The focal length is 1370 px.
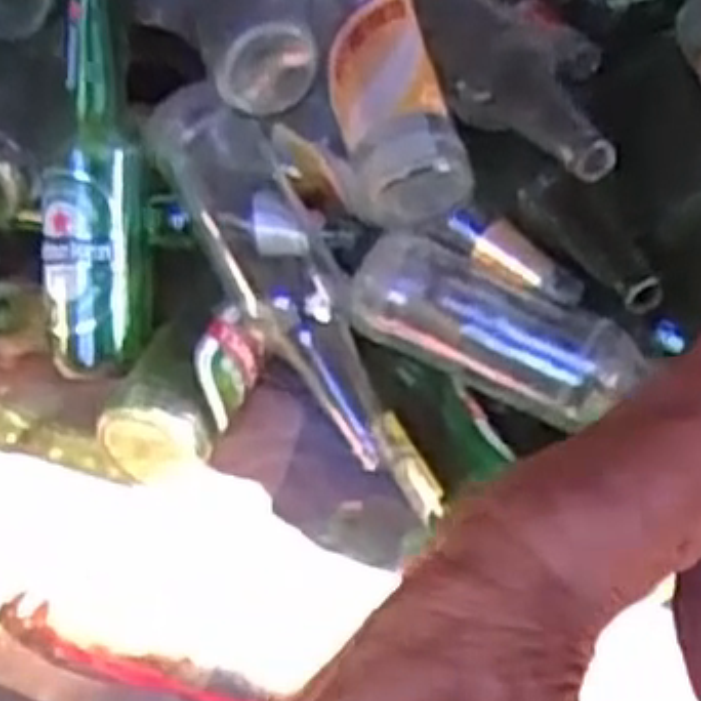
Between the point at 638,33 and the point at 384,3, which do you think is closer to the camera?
the point at 384,3

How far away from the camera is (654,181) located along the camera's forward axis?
3.228ft

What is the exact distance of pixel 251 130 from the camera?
0.897 m

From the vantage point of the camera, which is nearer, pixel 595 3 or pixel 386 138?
pixel 386 138

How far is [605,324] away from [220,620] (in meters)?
0.297

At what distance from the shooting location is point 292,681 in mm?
837

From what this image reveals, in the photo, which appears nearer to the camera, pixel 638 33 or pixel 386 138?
pixel 386 138

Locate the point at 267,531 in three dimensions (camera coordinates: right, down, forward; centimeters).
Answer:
(-5.1, 11.2, 83.8)

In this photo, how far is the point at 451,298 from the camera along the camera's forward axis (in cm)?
84.3

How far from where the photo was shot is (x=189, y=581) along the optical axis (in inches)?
33.24

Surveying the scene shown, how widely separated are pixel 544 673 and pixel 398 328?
1.781 feet

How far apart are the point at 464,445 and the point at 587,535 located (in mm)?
528

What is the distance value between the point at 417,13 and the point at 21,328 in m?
0.322

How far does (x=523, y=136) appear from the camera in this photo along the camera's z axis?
84.8cm

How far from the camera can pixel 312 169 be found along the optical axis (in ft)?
2.972

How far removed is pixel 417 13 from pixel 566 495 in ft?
1.907

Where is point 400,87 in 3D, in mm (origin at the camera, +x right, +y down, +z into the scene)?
(30, -153, 827)

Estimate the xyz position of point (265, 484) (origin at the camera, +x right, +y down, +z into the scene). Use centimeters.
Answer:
(-5.3, 8.5, 85.7)

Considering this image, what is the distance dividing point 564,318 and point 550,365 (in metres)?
0.033

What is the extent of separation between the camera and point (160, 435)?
807 millimetres

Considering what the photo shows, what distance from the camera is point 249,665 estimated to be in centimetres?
84.1
